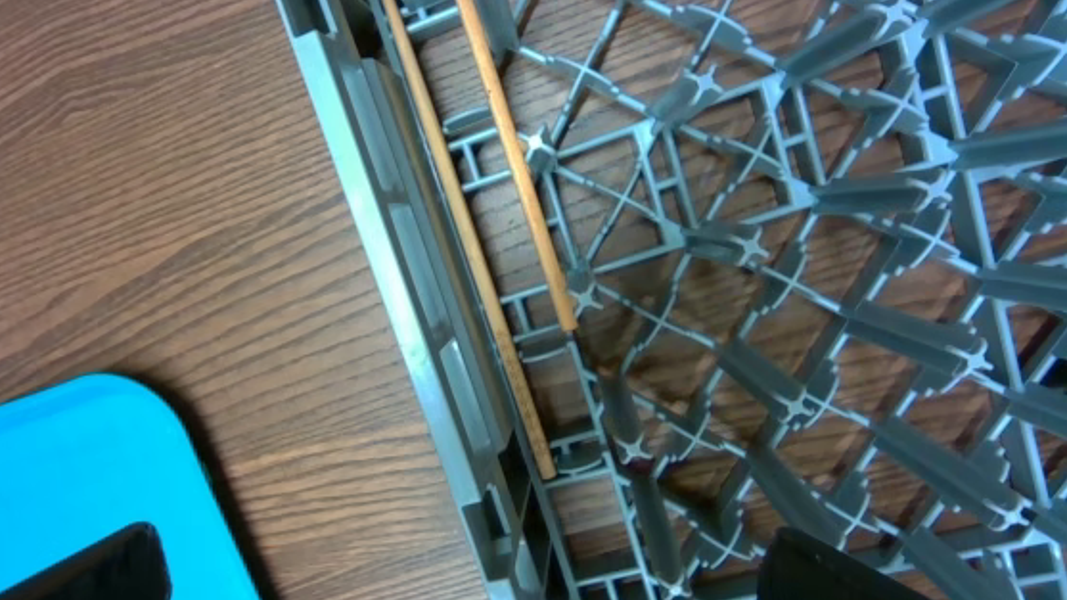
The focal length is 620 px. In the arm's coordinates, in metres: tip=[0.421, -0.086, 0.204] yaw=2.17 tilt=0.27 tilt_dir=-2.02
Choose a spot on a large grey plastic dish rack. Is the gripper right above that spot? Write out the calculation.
Large grey plastic dish rack: pixel (772, 276)
Going straight down, the gripper lands at: (521, 324)
Error right in the image ≈ 0.107 m
Error up in the image ≈ 0.024 m
Image right, in the arm's axes = (cos(yaw), sin(yaw)) = (cos(2.17), sin(2.17)) = (-0.564, 0.826)
Image up, in the arm's axes = (-sin(yaw), cos(yaw)) = (-0.826, -0.564)
Move = error right × image right + error up × image up = 0.107 × (-0.564, 0.826) + 0.024 × (-0.826, -0.564) = (-0.080, 0.075) m
Goal = tip + move = (0.421, -0.086) + (-0.080, 0.075) = (0.341, -0.011) m
Length of the move = √((-0.080)² + 0.075²) = 0.110 m
Lined up (within 0.02 m)? 0.110 ≥ 0.02, so no
